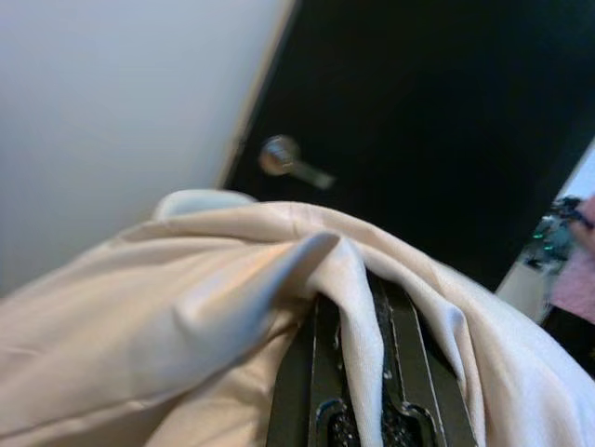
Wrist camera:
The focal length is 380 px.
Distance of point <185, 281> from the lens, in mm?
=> Approximately 97 mm.
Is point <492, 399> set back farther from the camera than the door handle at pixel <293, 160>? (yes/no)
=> No.
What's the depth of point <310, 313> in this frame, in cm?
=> Approximately 7.9 cm.
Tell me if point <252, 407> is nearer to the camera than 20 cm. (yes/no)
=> Yes.
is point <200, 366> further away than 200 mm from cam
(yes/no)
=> No.
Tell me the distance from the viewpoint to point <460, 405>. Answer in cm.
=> Approximately 6.5 cm.
